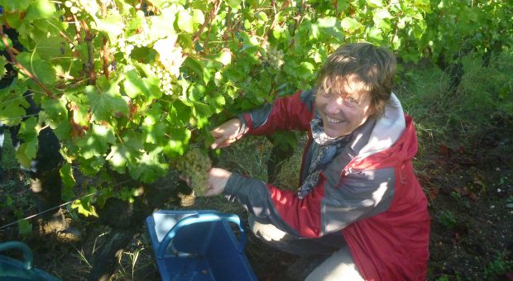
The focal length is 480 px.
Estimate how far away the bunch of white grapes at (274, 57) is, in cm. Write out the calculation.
Opposite edges: (262, 55), (284, 62)
Physical span ≈ 10.4 cm
Span in pixels = √((284 - 262)² + (62 - 55)²) = 23 px
Depth = focal length · physical span / span in pixels = 480 · 10.4 / 23 = 217.0 cm
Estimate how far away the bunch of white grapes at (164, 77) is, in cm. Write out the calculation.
Opposite edges: (155, 63), (169, 95)
Physical span ≈ 11.9 cm
Span in pixels = √((169 - 155)² + (95 - 63)²) = 35 px
Depth = focal length · physical span / span in pixels = 480 · 11.9 / 35 = 163.2 cm
